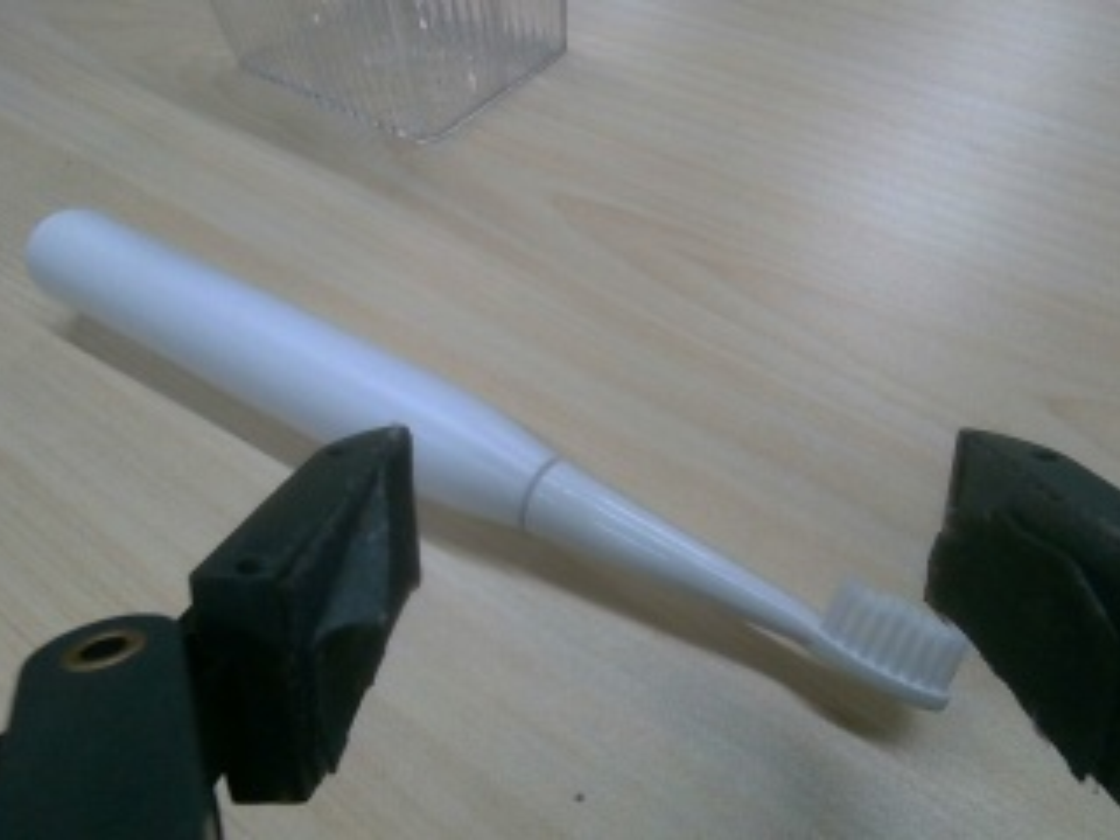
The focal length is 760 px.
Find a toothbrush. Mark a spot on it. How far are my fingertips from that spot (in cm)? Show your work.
Where the fingertips would meet: pixel (667, 478), depth ≈ 11.2 cm
Toothbrush: pixel (323, 379), depth ≈ 16.3 cm
Ahead = object depth - fingertip depth = 16.3 - 11.2 = 5.1 cm
Right of the fingertips ≈ -7.0 cm
Down from the fingertips ≈ -1.7 cm
Distance = sqrt(ahead^2 + right^2 + down^2) = sqrt(5.1^2 + (-7.0)^2 + (-1.7)^2) = 8.8 cm
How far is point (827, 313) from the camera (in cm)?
20.1
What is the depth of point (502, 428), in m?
0.155
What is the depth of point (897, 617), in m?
0.128
